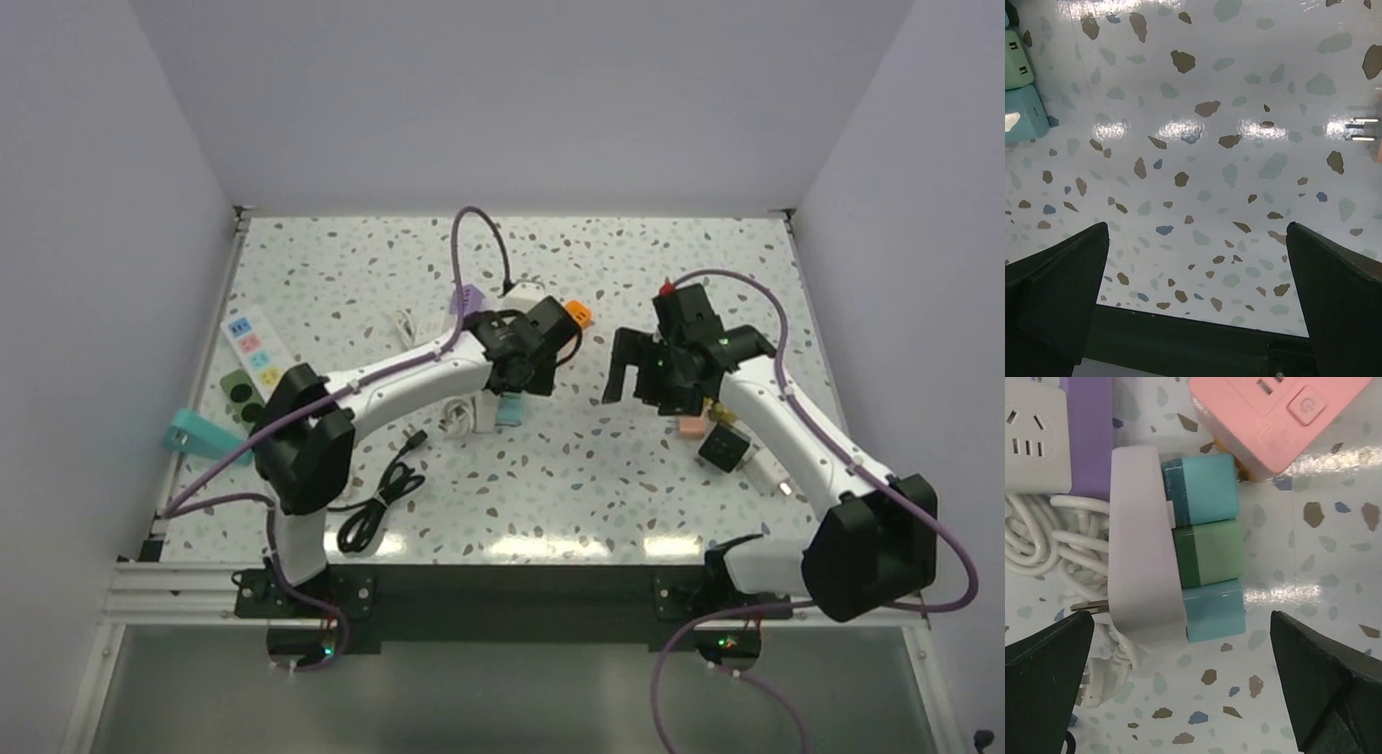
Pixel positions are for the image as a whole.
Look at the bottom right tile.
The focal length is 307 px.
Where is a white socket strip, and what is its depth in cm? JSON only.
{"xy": [1141, 546], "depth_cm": 14.0}
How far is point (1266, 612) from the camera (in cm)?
24.3
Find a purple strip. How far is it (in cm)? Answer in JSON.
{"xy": [1086, 424], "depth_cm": 18.6}
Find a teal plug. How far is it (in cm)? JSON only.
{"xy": [1203, 487], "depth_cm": 18.6}
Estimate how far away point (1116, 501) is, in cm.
16.1
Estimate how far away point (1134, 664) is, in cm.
21.9
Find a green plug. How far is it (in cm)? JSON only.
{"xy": [1211, 551], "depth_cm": 19.9}
